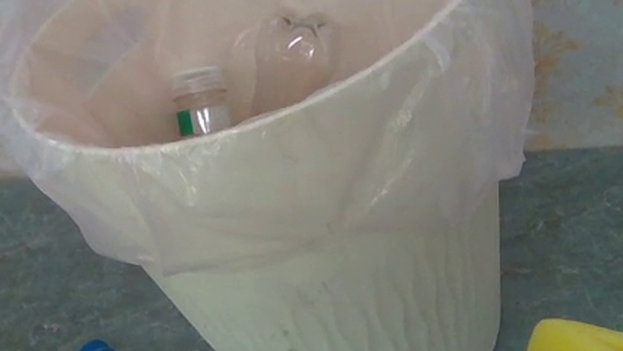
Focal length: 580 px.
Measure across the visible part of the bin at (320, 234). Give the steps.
True span ≈ 21.5 cm
Edge pixels: (90, 244), (530, 98)
Apparent span = sqrt((530 - 90)^2 + (244 - 98)^2) = 464 px
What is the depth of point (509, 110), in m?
0.245
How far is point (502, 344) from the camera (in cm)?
41.3
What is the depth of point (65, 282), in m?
0.622
